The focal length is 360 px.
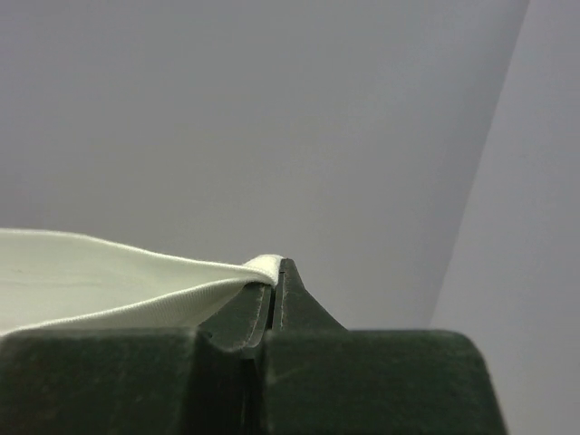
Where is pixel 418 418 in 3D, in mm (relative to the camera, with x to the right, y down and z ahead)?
(10, 16, 29)

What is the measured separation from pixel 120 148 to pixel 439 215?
0.672 metres

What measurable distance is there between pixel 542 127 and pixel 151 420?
0.632 meters

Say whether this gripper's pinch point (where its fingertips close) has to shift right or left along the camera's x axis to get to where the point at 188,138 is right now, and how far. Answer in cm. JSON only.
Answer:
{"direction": "left", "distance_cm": 20.1}

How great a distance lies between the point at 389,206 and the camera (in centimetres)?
73.1

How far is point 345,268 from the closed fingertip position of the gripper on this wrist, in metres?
0.665

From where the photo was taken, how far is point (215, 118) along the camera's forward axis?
691 mm

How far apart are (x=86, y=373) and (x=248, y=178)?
0.712 m

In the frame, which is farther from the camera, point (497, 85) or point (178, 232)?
point (178, 232)

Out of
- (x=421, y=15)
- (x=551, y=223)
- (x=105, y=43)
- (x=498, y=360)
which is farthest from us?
(x=105, y=43)

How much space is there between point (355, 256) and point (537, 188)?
37.1 cm

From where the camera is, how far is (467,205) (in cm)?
71.9

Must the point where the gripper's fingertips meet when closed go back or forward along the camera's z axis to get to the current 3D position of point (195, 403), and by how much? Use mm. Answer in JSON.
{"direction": "back", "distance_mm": 112}

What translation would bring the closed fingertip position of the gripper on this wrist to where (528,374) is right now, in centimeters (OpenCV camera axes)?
(33.0, 19.3, 33.3)

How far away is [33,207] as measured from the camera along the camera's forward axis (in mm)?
801

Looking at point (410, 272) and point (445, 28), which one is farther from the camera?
point (410, 272)

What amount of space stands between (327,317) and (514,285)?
0.567m

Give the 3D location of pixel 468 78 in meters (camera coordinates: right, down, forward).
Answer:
(0.313, -0.250, 0.625)

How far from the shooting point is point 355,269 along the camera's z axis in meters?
0.795

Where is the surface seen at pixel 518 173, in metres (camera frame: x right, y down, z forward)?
(0.359, -0.073, 0.558)

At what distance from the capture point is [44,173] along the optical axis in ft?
2.512

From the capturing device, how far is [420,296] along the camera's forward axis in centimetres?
80.8

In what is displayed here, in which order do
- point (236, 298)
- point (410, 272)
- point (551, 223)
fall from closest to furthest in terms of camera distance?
point (236, 298), point (551, 223), point (410, 272)

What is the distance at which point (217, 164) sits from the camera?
727mm

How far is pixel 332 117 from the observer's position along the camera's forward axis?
67.2 cm

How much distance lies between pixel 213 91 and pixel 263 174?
18.5 cm

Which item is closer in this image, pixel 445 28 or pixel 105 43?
pixel 445 28
